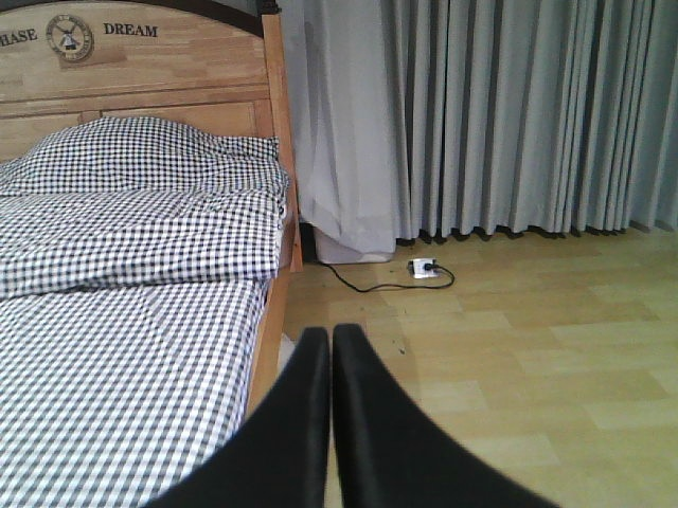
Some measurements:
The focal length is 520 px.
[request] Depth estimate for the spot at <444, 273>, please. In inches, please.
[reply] 85.7 inches.
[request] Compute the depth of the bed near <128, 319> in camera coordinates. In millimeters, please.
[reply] 1026 millimeters.
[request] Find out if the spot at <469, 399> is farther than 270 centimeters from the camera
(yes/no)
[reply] No.
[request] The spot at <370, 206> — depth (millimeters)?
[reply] 2205 millimeters.
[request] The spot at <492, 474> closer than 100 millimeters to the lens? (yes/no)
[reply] Yes.
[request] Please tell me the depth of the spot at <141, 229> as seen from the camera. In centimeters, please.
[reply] 124.0 centimeters.
